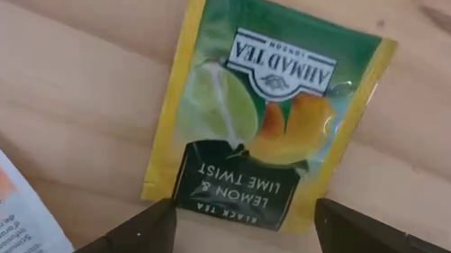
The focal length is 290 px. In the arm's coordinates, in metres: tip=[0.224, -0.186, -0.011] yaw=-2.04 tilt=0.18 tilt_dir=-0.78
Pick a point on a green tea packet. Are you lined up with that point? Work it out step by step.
Green tea packet: at (275, 70)
Spot straight below the gripper: (248, 210)
Error right in the picture ~ 0.007 m
Error up in the picture ~ 0.050 m
Picture right, in the arm's axes = (cos(yaw), sin(yaw)) = (cos(-2.04), sin(-2.04)) = (-0.452, -0.892)
Picture up, in the arm's axes = (-sin(yaw), cos(yaw)) = (0.892, -0.452)
Move = error right * picture right + error up * picture up = 0.007 * (-0.452, -0.892) + 0.050 * (0.892, -0.452) = (0.041, -0.029) m
Target = tip + move = (0.224, -0.186) + (0.041, -0.029) = (0.265, -0.215) m
Distance to move = sqrt(0.041**2 + (-0.029)**2) = 0.050 m
Lined up (within 0.02 m)? 0.050 >= 0.02, so no
